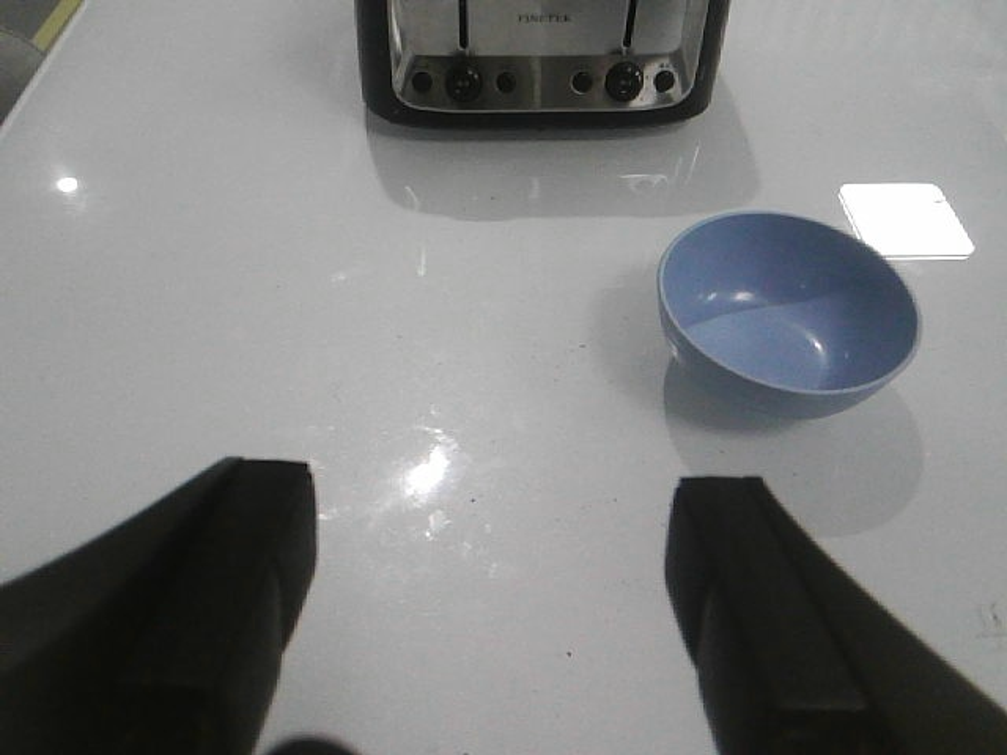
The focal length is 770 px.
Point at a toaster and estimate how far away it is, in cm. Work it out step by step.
Pixel: (442, 62)
Opposite edges: (361, 62), (716, 62)
Span in the image = 716 - 361 = 355 px
True span: about 25.8 cm
Depth = focal length * true span / span in the image = 770 * 25.8 / 355 = 56.0 cm
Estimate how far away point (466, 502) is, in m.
0.39
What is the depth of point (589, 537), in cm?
37.6
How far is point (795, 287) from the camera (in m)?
0.47
